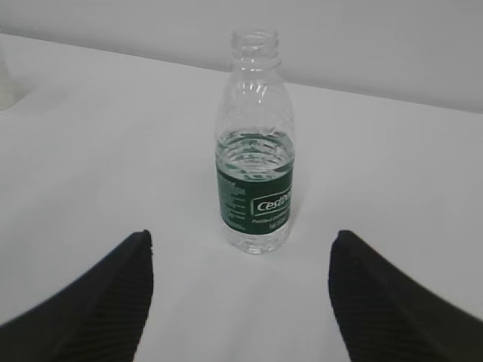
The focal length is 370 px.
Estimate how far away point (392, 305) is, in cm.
8.0
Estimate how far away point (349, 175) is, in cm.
39.1
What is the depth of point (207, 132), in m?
0.47
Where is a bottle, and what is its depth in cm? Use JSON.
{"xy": [255, 130], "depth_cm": 25.3}
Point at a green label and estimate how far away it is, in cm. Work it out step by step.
Pixel: (255, 207)
Endpoints: (220, 201), (290, 202)
Span in pixels = sqrt((290 - 220)^2 + (202 - 201)^2) = 70 px
Real span: about 5.5 cm
Distance = focal length * real span / span in pixels = 370 * 5.5 / 70 = 29.1 cm
